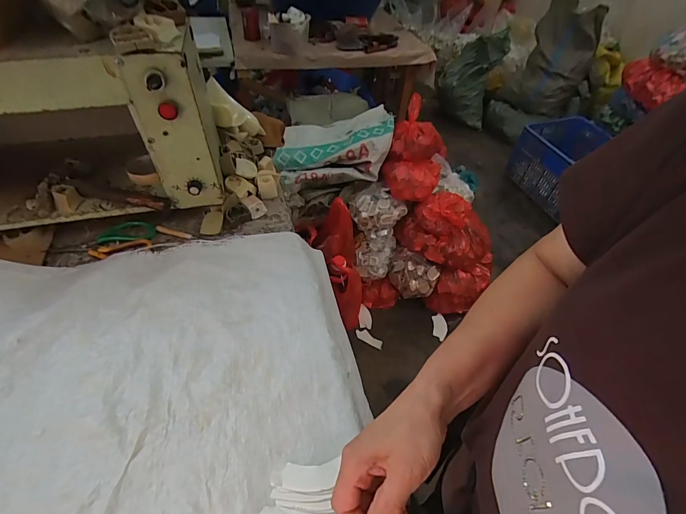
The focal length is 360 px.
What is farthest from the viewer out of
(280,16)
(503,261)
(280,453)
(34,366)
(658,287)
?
(503,261)

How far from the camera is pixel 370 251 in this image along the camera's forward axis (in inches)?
54.48

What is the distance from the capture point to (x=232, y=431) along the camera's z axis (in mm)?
474

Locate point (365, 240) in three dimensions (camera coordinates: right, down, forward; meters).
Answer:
(0.088, -0.062, 1.388)

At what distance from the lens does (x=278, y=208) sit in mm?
784

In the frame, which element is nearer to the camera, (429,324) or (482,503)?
(482,503)

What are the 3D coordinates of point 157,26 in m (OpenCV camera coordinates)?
(-0.278, -0.345, 0.536)

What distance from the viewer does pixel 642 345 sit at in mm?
179

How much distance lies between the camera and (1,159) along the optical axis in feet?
2.60

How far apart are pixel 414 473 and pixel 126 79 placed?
2.045 ft

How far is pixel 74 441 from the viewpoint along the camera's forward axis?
0.46m

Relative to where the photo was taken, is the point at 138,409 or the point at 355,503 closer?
the point at 355,503

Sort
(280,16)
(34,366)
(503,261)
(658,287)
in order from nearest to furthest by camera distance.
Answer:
1. (658,287)
2. (34,366)
3. (280,16)
4. (503,261)

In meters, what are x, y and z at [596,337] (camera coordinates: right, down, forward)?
(0.140, 0.045, 0.198)

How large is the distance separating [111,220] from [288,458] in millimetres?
579

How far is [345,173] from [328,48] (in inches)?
23.88

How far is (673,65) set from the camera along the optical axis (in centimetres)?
203.6

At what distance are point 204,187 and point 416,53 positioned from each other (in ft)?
4.58

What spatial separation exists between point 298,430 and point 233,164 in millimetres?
532

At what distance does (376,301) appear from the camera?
4.808 ft

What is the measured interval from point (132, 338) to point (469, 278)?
47.46 inches

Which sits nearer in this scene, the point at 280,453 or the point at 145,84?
the point at 280,453

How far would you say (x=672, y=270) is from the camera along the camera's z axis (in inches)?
6.98
